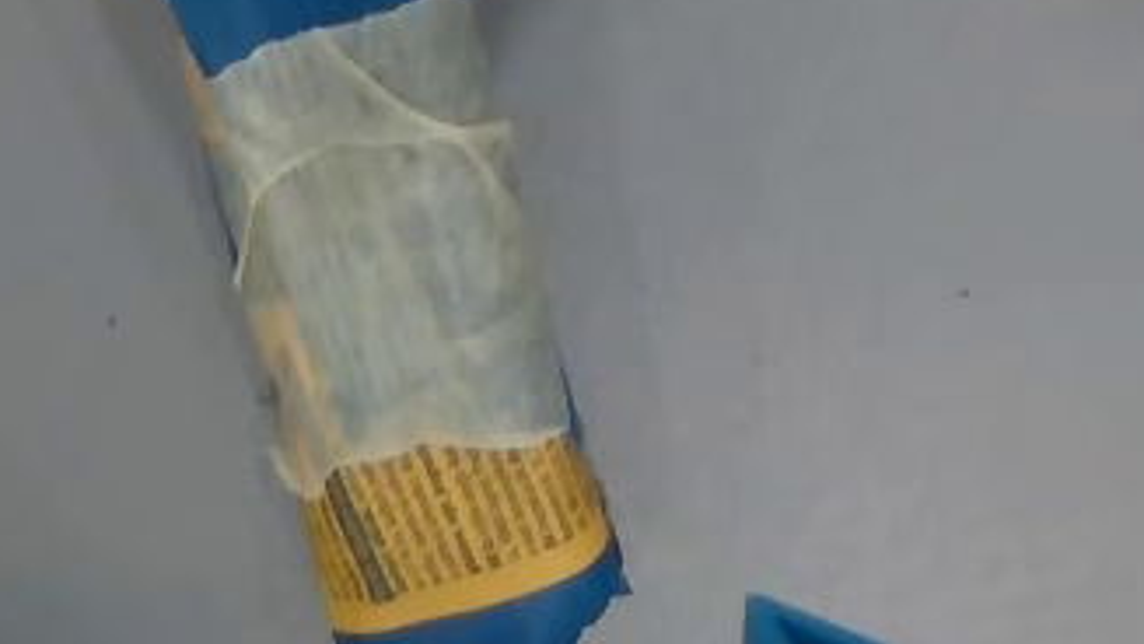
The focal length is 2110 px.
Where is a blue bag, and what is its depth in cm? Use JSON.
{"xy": [372, 236], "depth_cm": 25.5}
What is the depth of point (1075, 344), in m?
0.29
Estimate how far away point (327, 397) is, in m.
0.27
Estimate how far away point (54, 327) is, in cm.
28.9
